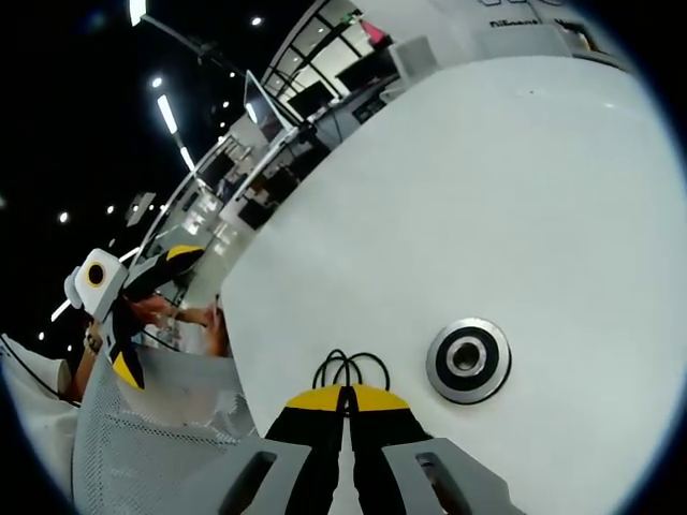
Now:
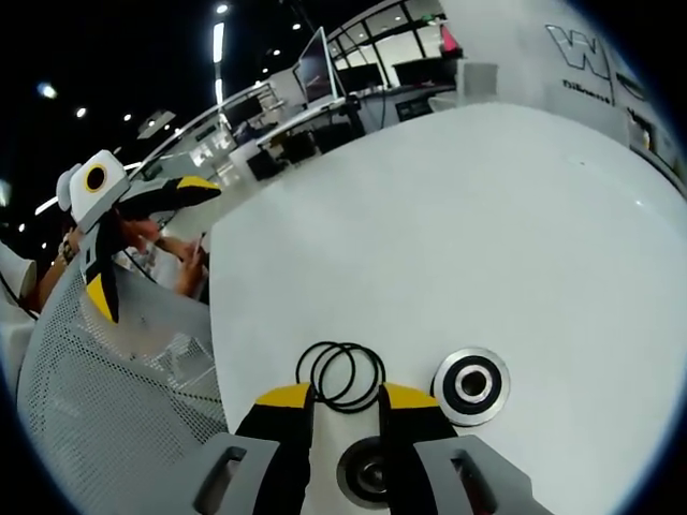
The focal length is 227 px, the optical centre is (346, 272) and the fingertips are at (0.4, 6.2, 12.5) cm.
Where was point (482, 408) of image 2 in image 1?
[481, 381]
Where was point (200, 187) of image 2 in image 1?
[185, 253]
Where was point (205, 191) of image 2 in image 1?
[190, 255]
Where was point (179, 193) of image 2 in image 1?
[170, 264]
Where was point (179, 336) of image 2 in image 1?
[223, 394]
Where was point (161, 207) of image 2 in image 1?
[161, 282]
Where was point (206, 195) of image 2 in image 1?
[193, 258]
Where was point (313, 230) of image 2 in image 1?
[306, 257]
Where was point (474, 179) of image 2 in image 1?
[434, 154]
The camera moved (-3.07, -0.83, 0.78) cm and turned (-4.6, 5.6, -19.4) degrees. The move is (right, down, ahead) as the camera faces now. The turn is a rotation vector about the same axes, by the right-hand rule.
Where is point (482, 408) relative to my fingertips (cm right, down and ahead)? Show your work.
In image 1: (481, 381)
Lens distortion: too large to triangulate
Depth ≈ 7.9 cm
Right of the camera ≈ 6.4 cm
Down from the camera ≈ 6.4 cm
From the fingertips = (right, down, depth) − fingertips = (6.4, 6.4, 7.9) − (0.4, 6.2, 12.5) = (6.0, 0.2, -4.6) cm
Would the fingertips close on that exact spot? no
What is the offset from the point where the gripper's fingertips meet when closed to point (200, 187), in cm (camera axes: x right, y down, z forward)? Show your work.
In image 1: (185, 253)
Lens distortion: large, but it has little effect on this depth
Without the rotation = (185, 253) rotated by (4.6, -5.6, 19.4) degrees = (166, 171)
Parallax in x = 166 − 200 = -34 px
Pixels from centre = 166 − 346 = -180 px
Depth = (focal length × move right − pixels from centre × move ahead) / parallax = (227 × (-3.07) − (-180) × 0.78) / (-34) = (-696.89 − (-140.4)) / (-34) = -556.49 / (-34) = 16.4 cm
Right of the camera ≈ -13.3 cm
Down from the camera ≈ -7.8 cm
From the fingertips = (right, down, depth) − fingertips = (-13.3, -7.8, 16.4) − (0.4, 6.2, 12.5) = (-13.7, -14.0, 3.9) cm
Would the fingertips close on that exact spot? no
